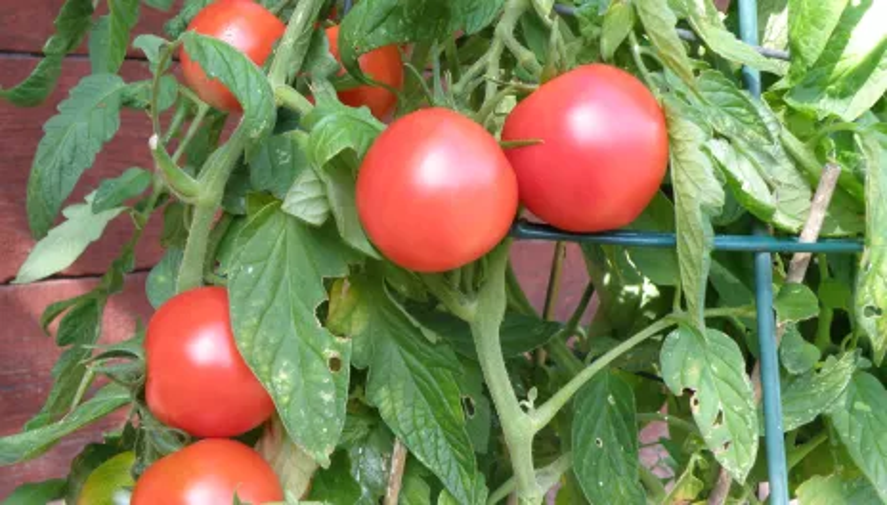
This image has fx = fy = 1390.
- the green metal wire @ (x=671, y=240)–the green stem @ (x=610, y=356) distance: 6.1 centimeters
- range to the tomato leaf @ (x=291, y=324): 55.4 centimeters
- spatial distance the tomato leaf @ (x=291, y=324) to the ripe red tomato @ (x=589, y=150): 13.7 centimeters
- the ripe red tomato @ (x=589, y=150) observed depth: 53.2 centimeters
- the green metal wire @ (x=671, y=240) camera distance: 56.5 centimeters
